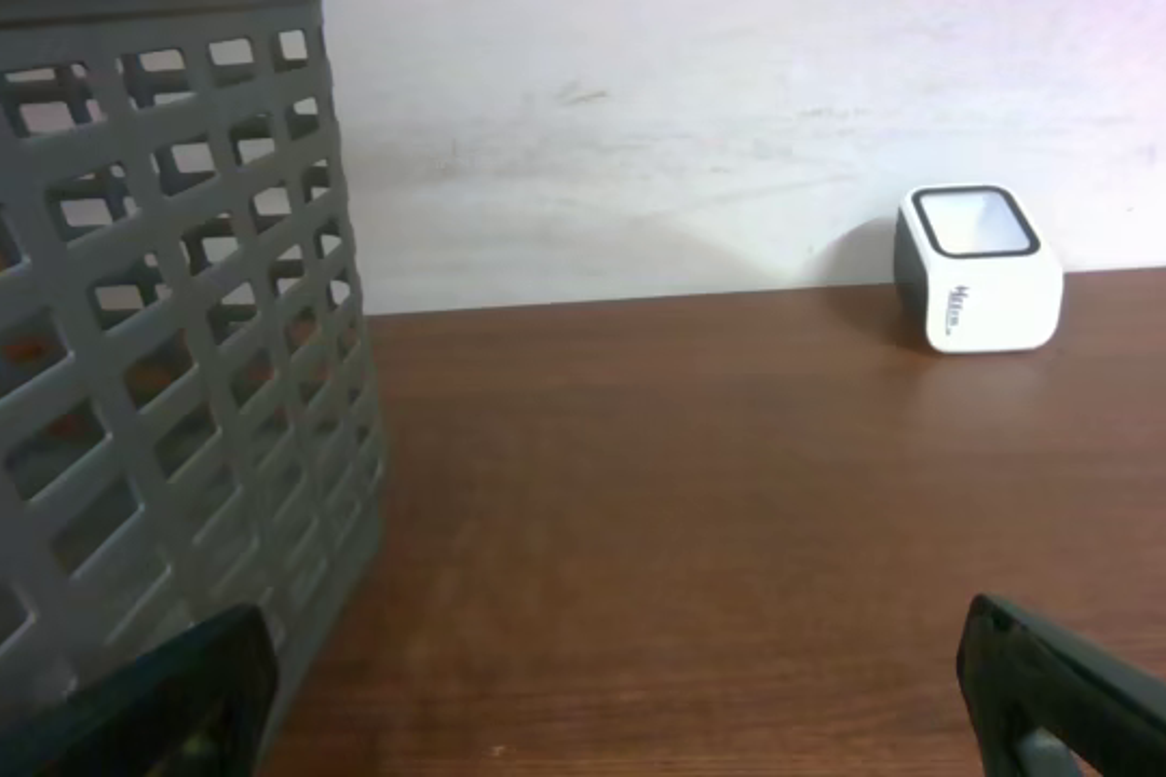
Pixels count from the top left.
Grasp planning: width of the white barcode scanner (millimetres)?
114 millimeters
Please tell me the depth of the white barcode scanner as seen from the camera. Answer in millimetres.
474 millimeters
